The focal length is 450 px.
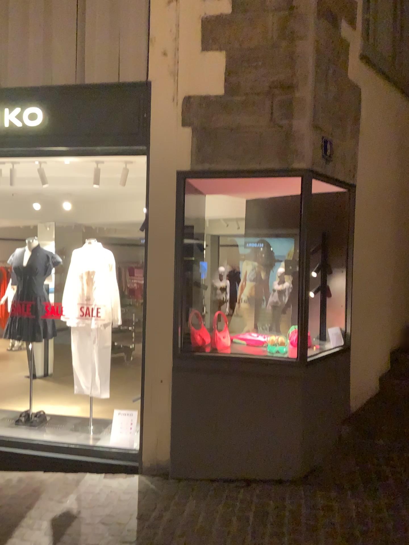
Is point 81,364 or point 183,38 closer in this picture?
point 183,38

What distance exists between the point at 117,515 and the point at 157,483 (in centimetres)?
46

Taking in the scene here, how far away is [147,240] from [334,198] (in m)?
1.69

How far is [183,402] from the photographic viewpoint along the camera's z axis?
354 cm

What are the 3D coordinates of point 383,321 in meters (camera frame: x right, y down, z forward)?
(1.84, 0.56, 4.65)

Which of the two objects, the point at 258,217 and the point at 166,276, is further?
the point at 258,217

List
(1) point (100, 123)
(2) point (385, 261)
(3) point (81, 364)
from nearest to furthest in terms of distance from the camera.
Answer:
(1) point (100, 123)
(3) point (81, 364)
(2) point (385, 261)

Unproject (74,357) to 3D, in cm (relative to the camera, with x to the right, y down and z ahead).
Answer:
(-120, 85, 422)

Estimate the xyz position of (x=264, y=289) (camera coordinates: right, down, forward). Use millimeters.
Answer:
(633, 241, 4758)

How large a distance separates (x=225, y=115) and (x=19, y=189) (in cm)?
217

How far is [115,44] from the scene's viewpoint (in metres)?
3.97

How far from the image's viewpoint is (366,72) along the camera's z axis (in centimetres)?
420

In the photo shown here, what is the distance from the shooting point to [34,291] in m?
4.09

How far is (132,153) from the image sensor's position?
12.0 feet

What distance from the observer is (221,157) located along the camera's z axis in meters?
3.42

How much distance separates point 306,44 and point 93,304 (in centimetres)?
275

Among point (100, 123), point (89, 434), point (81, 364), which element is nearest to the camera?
point (100, 123)

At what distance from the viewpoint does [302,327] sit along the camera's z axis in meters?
3.38

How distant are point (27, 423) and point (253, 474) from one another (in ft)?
7.31

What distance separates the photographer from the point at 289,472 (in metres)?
3.32

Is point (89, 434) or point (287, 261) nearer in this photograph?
point (89, 434)

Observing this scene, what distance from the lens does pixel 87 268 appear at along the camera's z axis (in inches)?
160

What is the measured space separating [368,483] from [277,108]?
272 cm
